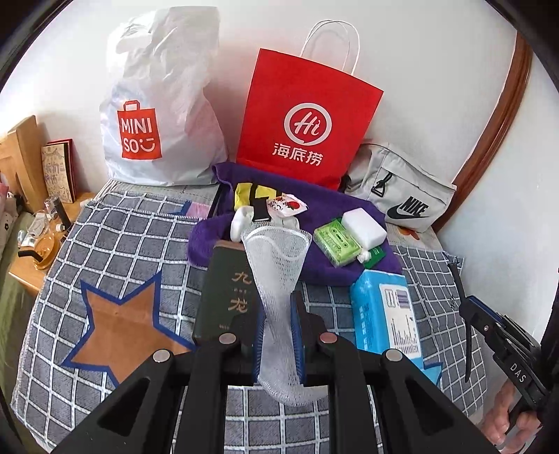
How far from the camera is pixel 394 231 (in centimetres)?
48.9

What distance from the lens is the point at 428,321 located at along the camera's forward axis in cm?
31.6

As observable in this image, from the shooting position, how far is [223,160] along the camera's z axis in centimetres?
39.5

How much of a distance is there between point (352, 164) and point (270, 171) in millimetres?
190

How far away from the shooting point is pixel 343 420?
3.9 centimetres

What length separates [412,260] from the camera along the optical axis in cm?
43.7

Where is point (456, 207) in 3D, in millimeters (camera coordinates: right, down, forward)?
(657, -129, 571)

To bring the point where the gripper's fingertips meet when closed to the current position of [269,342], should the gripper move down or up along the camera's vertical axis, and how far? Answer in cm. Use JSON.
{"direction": "down", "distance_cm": 2.6}

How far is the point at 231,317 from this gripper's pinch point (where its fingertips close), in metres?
0.09

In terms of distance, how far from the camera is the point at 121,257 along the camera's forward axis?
0.26 m

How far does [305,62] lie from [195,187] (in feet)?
1.00

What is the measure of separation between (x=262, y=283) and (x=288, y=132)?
32.3 centimetres

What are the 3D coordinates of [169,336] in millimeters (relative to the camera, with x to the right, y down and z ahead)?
(-127, 111, 217)

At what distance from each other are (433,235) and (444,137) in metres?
0.32

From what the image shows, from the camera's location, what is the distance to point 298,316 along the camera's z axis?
95 millimetres

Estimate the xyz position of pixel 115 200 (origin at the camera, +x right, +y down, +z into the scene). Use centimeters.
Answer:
(-29.3, -7.7, 30.7)

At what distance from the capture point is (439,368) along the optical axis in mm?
255

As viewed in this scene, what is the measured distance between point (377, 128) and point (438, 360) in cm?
54.2

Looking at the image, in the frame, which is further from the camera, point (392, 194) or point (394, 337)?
point (392, 194)

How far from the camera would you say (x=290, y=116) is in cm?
32.9

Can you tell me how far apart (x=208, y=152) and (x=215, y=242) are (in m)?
0.18

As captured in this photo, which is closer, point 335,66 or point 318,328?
point 318,328

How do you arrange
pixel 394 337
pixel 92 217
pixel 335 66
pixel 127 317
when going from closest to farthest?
pixel 127 317 < pixel 394 337 < pixel 92 217 < pixel 335 66

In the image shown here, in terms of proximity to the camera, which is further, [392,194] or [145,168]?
[392,194]

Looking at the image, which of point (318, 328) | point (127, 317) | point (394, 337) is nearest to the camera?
point (318, 328)

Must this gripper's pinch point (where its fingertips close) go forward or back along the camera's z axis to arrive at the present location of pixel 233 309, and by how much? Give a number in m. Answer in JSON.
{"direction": "forward", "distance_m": 0.072}

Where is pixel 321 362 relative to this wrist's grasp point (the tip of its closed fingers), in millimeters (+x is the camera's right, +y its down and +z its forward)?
(17, 9, -61)
